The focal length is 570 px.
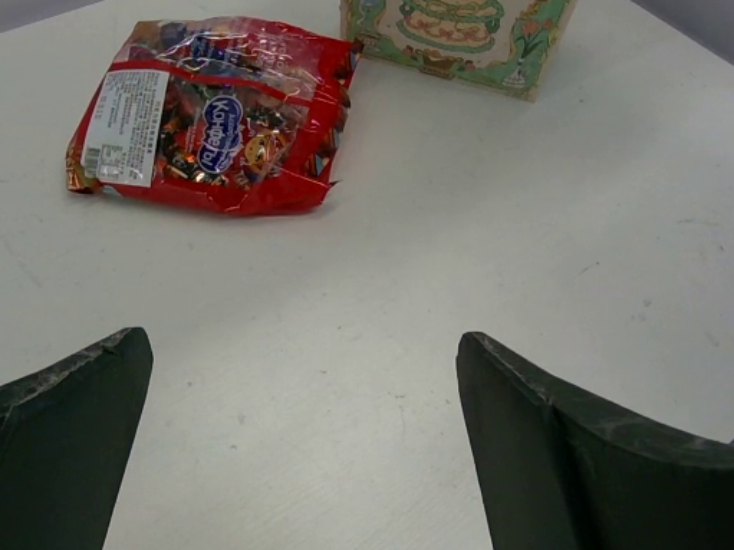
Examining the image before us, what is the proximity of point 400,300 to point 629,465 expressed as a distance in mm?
374

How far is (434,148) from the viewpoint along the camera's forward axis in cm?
53.4

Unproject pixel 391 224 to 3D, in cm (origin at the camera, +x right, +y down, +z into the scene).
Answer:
(2.0, -4.2, 48.1)

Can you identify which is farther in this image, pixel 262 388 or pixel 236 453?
pixel 262 388

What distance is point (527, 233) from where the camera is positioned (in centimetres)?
49.3

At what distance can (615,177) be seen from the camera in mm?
539

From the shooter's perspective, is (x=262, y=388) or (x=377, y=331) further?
(x=377, y=331)

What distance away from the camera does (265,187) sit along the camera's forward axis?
0.452 meters

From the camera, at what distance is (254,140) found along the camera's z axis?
1.507 feet

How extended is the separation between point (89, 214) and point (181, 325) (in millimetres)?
134

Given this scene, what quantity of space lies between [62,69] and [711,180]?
2.085 feet

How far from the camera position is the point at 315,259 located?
0.454m

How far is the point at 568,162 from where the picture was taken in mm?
543

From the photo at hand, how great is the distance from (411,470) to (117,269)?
268 mm

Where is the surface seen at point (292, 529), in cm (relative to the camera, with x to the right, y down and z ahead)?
(-4.7, 15.9, 34.7)

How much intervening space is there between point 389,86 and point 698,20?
0.410m

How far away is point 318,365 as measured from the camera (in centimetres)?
40.7

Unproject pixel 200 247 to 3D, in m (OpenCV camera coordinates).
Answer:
(-0.135, -0.022, 0.447)

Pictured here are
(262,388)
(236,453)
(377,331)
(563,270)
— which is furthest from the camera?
(563,270)

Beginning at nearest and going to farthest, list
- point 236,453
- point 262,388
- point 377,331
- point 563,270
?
point 236,453, point 262,388, point 377,331, point 563,270

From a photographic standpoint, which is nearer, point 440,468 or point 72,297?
point 440,468

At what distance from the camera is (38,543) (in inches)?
3.53

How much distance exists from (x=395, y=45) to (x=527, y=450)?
526 millimetres
